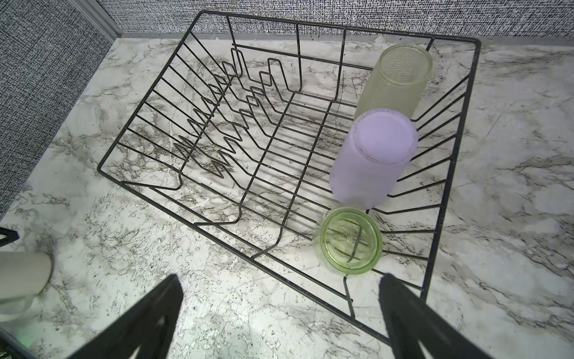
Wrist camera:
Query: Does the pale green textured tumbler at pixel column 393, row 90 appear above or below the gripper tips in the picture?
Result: The pale green textured tumbler at pixel column 393, row 90 appears above the gripper tips in the picture.
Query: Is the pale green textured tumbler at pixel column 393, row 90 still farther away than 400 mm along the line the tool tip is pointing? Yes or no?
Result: no
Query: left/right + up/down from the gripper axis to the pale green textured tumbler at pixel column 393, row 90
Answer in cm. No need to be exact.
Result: The in-plane displacement from the gripper axis to the pale green textured tumbler at pixel column 393, row 90 amounts to 14 cm right and 6 cm up.
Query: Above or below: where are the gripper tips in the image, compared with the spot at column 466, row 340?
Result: The gripper tips appear above the spot at column 466, row 340 in the image.
